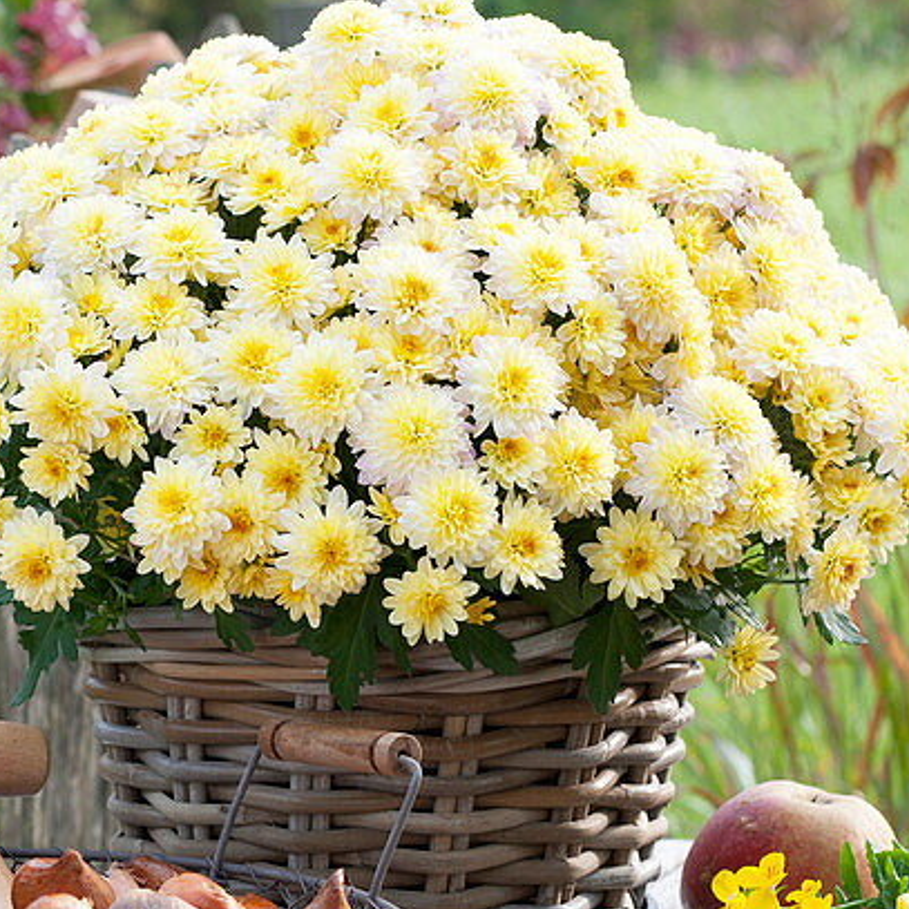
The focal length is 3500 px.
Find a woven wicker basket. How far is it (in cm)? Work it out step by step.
Location: (481, 802)
Edge pixels: (92, 713), (662, 836)
Size in pixels = sqrt((662 - 92)**2 + (836 - 713)**2) = 583 px
True size ~ 24.4 cm
Depth = focal length * true size / size in pixels = 3500 * 24.4 / 583 = 146.5 cm
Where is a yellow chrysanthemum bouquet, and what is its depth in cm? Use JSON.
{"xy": [403, 365], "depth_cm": 137.3}
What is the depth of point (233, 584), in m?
1.393
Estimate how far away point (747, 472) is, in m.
1.383
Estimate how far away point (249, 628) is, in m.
1.444
